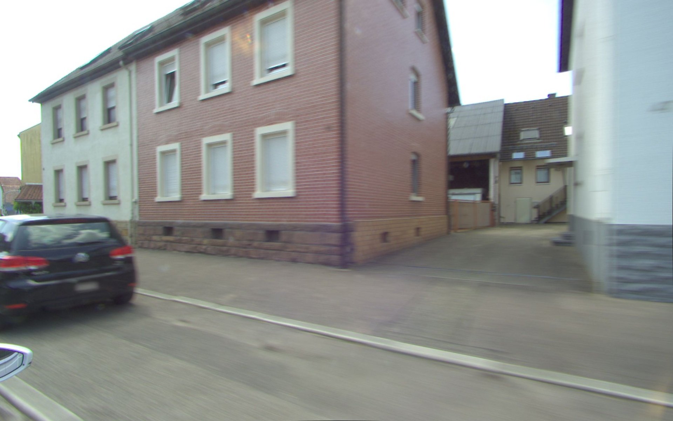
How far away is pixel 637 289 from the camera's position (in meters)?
5.18

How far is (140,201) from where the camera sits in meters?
12.7

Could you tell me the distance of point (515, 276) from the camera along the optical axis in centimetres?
714

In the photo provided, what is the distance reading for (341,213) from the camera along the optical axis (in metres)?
8.17

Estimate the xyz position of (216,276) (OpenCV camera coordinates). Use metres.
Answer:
(-2.61, 1.23, 7.44)

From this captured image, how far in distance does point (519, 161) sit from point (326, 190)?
22381 millimetres

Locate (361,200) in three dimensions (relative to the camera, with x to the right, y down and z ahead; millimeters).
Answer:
(644, -420, 9014)

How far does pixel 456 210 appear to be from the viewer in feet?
57.5

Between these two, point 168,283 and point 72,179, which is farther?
point 72,179

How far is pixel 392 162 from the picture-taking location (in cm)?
1079

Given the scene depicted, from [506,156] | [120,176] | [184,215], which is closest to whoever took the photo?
[184,215]

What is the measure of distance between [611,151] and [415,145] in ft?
24.2

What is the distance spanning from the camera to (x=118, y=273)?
16.8ft

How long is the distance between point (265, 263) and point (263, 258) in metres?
0.43

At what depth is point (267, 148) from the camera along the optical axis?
31.2 feet

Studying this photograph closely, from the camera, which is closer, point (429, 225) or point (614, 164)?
point (614, 164)

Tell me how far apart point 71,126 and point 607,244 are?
2003cm

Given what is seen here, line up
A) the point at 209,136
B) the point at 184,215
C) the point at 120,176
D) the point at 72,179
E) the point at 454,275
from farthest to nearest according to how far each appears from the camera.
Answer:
the point at 72,179
the point at 120,176
the point at 184,215
the point at 209,136
the point at 454,275

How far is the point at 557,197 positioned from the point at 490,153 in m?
7.87

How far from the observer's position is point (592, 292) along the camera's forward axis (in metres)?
5.78

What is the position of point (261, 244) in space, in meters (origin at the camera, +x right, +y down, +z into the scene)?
(-2.07, 0.73, 9.40)

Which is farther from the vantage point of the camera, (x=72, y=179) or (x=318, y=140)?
(x=72, y=179)

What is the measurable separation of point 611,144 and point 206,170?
9899 mm
